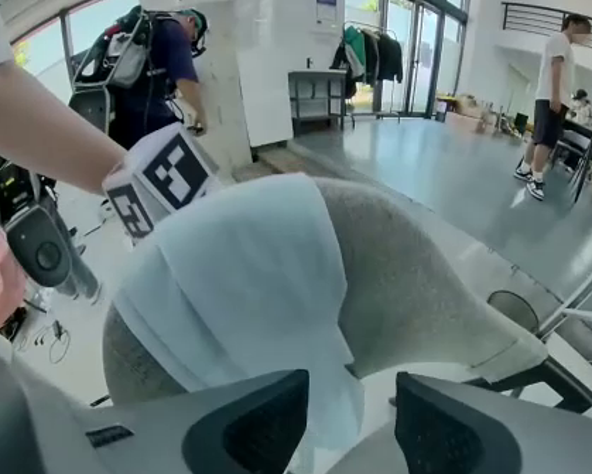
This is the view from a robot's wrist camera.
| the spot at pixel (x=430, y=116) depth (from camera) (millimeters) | 3846 |
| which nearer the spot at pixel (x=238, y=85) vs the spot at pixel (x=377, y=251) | spot at pixel (x=377, y=251) |
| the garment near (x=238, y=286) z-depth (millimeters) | 134 |
